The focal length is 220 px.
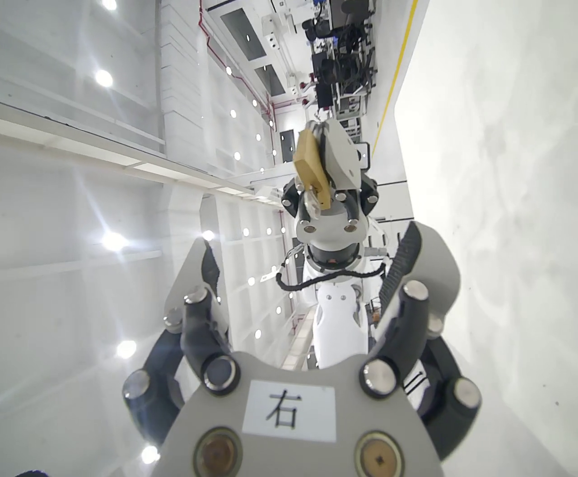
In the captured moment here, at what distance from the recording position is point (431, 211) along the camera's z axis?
46.6 cm

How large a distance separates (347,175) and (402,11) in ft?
11.61

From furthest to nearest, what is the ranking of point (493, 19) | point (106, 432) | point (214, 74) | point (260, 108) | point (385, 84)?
point (260, 108), point (214, 74), point (385, 84), point (106, 432), point (493, 19)

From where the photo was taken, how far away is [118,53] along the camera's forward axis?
3.27m

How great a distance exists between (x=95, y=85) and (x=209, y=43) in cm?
352.0

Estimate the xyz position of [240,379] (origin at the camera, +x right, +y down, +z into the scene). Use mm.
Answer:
(-15, 47, 64)

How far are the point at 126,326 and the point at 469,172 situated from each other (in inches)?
158.02

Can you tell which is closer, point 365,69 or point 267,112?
point 365,69

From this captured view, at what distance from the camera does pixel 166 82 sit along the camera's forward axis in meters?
3.80

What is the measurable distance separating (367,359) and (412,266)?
46 mm

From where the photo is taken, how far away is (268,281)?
6550mm

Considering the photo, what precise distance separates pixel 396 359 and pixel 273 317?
7.09 m

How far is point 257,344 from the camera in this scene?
5.61 metres

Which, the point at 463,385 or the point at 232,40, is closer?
the point at 463,385

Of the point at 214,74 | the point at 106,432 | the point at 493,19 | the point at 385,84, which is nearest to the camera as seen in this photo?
the point at 493,19

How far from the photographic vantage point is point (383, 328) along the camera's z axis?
0.08 metres

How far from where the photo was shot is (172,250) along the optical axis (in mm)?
3524

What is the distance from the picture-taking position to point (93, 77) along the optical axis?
2836 millimetres

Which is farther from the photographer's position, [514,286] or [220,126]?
[220,126]

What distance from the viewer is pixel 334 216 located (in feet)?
0.64

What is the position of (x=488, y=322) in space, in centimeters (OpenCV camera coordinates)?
(28.6, 13.8, 29.4)

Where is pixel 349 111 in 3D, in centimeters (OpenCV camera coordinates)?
(169.8, -332.9, 616.1)

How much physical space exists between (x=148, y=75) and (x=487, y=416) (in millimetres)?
5489
